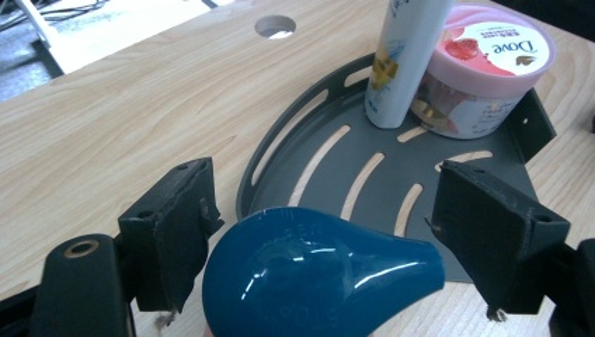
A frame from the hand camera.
Which one is less deep in the scene, point (482, 270) or point (428, 84)?
a: point (428, 84) b: point (482, 270)
b

At what distance from the camera does point (547, 242) appear?
a: 13.0 centimetres b: 9.3 centimetres c: 6.6 centimetres d: 4.7 centimetres
c

How much distance lies between point (331, 153) and point (547, 242), point to point?
a: 19.6 centimetres b: 40.5 centimetres c: 9.5 centimetres d: 83.9 centimetres
a

How distant is point (157, 274) from point (482, 270)?
a: 4.2 centimetres b: 15.4 centimetres c: 8.0 centimetres
c

Using depth, how far is point (72, 68) from point (486, 148)?
a: 34.1 centimetres b: 16.2 centimetres c: 150.4 centimetres d: 71.6 centimetres
c

Does point (72, 68) appear closer to the camera than point (157, 274) in this picture?
a: No b: Yes
a

